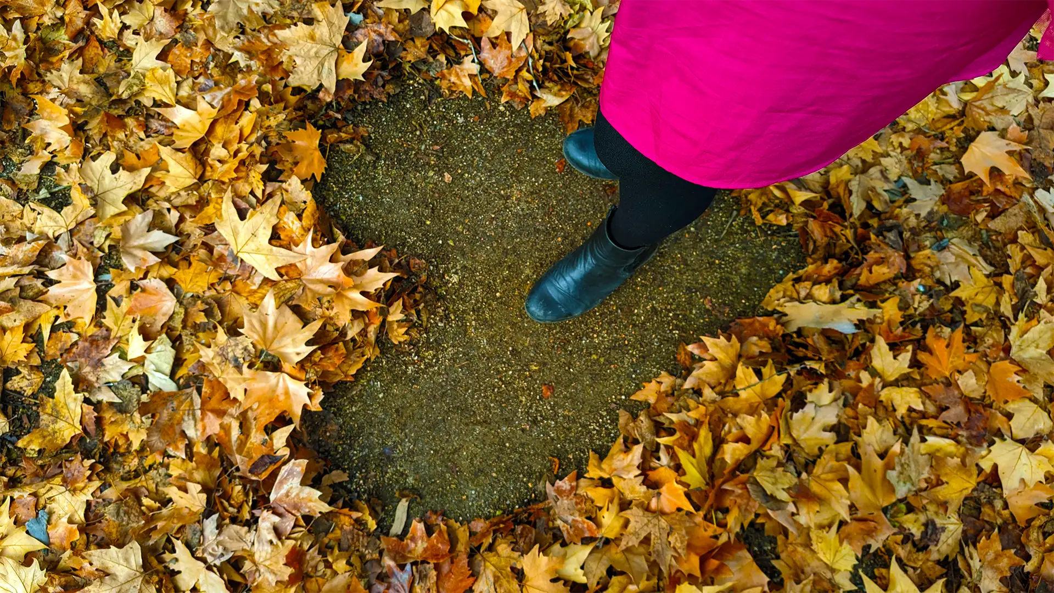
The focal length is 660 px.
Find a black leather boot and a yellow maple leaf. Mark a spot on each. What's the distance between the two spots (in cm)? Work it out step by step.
Black leather boot: at (584, 277), depth ≈ 111.4 cm
Yellow maple leaf: at (825, 315), depth ≈ 117.1 cm
Difference across the image ≈ 43.5 cm
Depth difference = 117.1 − 111.4 = 5.7 cm
Straight-line distance = √(difference across the image² + depth difference²) = √(43.5² + 5.7²) = 43.9 cm
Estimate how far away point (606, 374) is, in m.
1.218
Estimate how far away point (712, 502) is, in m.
1.095
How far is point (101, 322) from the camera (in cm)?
112.6
